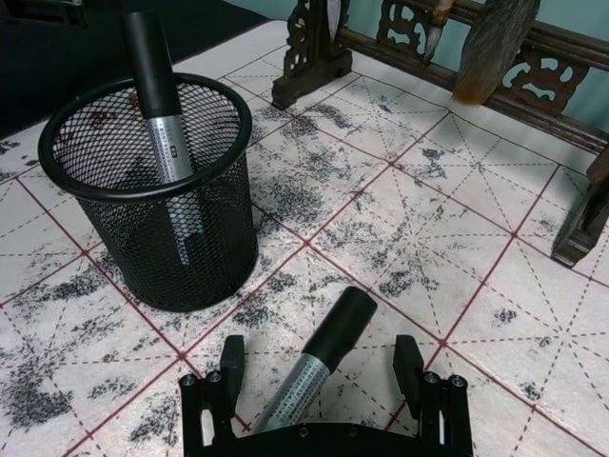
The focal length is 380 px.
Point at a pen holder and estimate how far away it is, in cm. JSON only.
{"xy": [96, 152], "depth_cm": 19.4}
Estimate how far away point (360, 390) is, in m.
0.19
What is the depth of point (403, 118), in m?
0.33
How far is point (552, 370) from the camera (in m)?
0.19
